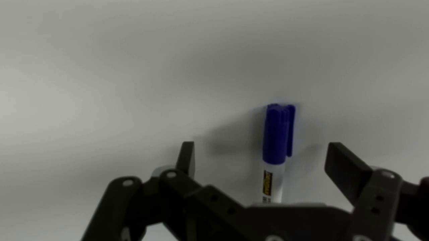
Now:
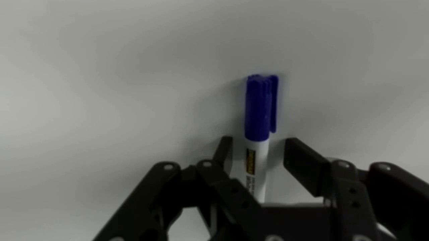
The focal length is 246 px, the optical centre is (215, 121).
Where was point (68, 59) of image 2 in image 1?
[110, 85]
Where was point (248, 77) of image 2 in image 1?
[268, 105]
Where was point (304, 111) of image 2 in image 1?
[319, 138]
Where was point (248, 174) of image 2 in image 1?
[265, 195]
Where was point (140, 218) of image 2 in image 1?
on the gripper
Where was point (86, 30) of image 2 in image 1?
[129, 62]
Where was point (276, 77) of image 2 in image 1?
[293, 107]
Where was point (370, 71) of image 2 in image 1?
[380, 104]
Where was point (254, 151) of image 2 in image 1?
[271, 173]
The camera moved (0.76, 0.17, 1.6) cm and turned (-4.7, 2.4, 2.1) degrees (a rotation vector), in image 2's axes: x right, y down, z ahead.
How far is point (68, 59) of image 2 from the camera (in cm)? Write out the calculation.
In image 1: (110, 85)
Lens distortion: small
Without the rotation = (110, 85) rotated by (4.7, -2.4, -2.1) degrees = (94, 67)
Parallax in x = 94 - 68 = 26 px
Pixels from centre = 94 - 215 = -121 px
Depth = (focal length * move right - pixels from centre * move ahead) / parallax = (246 * 0.76 - (-121) * 1.6) / 26 = (186.96 - (-193.6)) / 26 = 380.56 / 26 = 14.6 cm
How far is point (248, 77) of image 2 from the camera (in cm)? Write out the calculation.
In image 1: (268, 105)
Lens distortion: small
Without the rotation = (268, 105) rotated by (4.7, -2.4, -2.1) degrees = (257, 83)
Parallax in x = 257 - 248 = 9 px, too small to triangulate
Depth by eye ~ 14.3 cm
